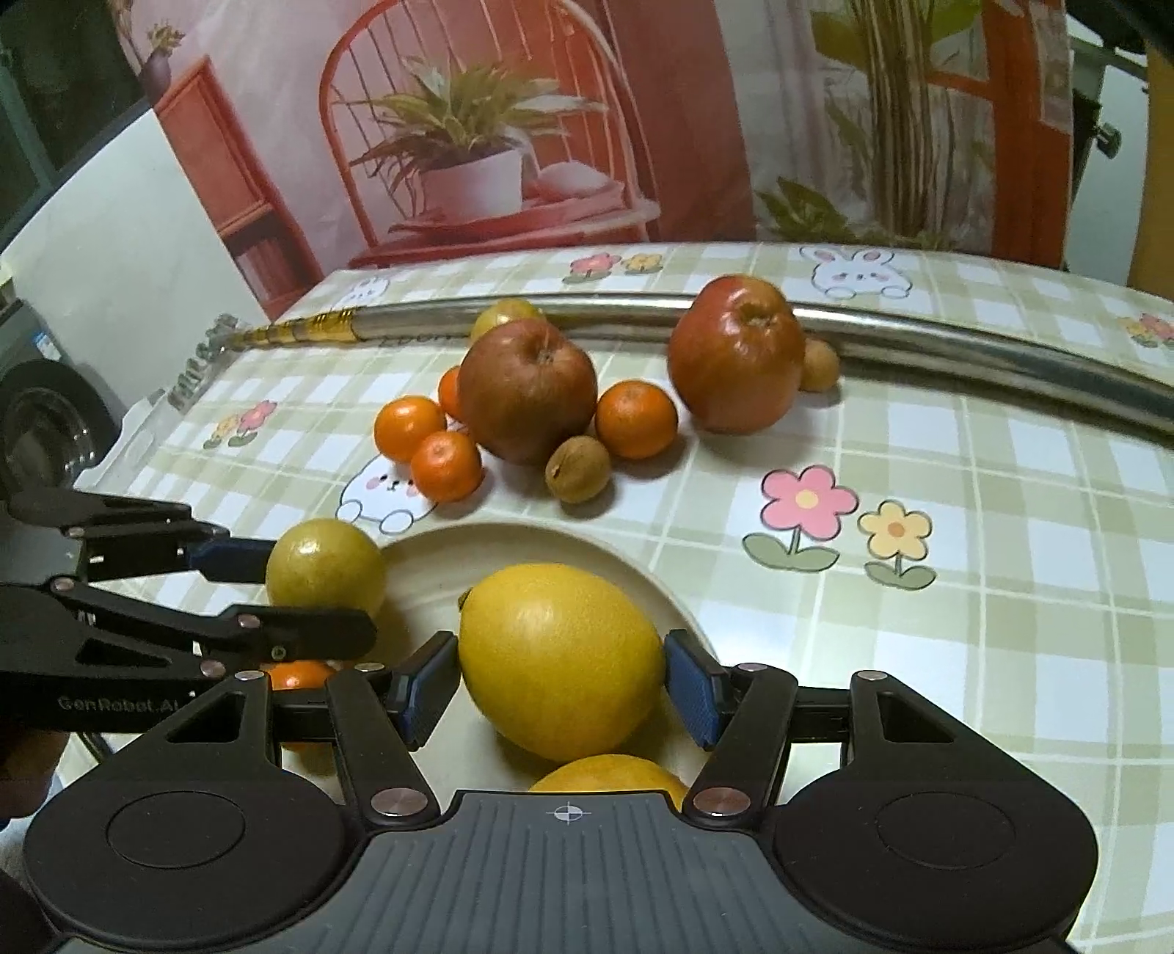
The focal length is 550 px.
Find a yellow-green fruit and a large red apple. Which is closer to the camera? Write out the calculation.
Yellow-green fruit: pixel (560, 657), depth ≈ 12.2 cm
Large red apple: pixel (735, 349), depth ≈ 21.2 cm
Compare the depths: 12.2 < 21.2
Closer to the camera: yellow-green fruit
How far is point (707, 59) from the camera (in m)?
0.41
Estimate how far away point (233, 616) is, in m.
0.14
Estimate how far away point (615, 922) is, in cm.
4.1
